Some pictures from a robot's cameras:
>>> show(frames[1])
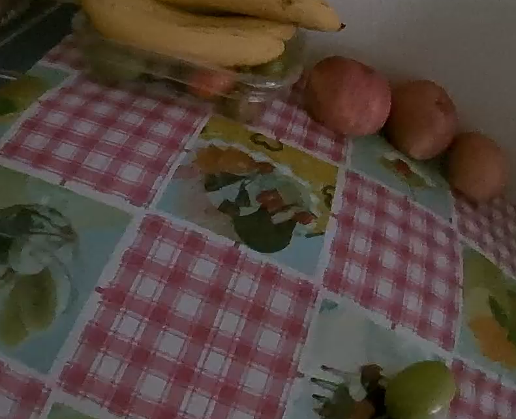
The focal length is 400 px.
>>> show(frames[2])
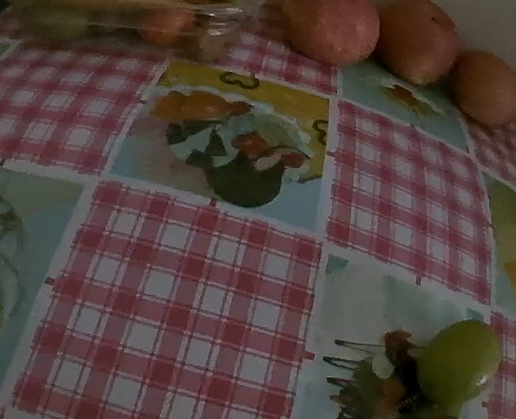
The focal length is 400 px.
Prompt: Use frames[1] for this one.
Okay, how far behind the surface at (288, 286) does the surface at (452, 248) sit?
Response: Just about 7.8 cm.

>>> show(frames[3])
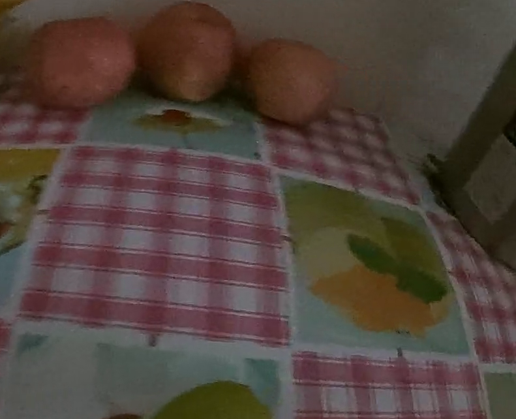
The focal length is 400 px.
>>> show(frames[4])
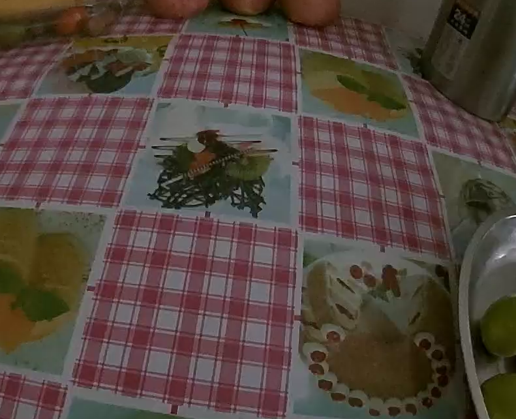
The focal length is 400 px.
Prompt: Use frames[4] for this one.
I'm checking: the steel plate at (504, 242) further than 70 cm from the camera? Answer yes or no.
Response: no

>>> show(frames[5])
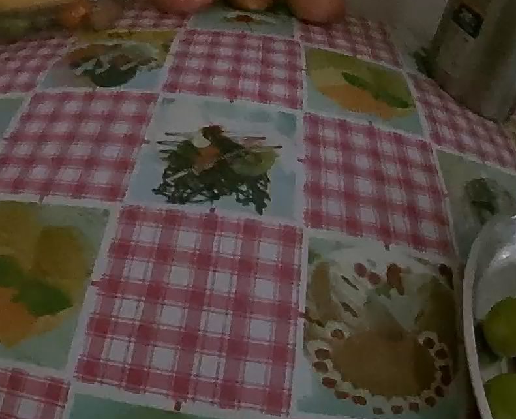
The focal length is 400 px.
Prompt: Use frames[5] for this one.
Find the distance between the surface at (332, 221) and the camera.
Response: The surface at (332, 221) sits about 27.8 cm away.

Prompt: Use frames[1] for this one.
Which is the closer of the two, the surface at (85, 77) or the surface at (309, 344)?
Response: It looks like the surface at (309, 344) is nearer.

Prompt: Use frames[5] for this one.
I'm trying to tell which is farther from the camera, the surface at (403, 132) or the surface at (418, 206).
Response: The surface at (403, 132) is further away.

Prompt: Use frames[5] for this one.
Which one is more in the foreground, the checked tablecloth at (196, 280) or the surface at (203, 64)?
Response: It looks like the checked tablecloth at (196, 280) is nearer.

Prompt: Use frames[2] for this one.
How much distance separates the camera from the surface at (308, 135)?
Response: It's roughly 25.3 cm from the lens.

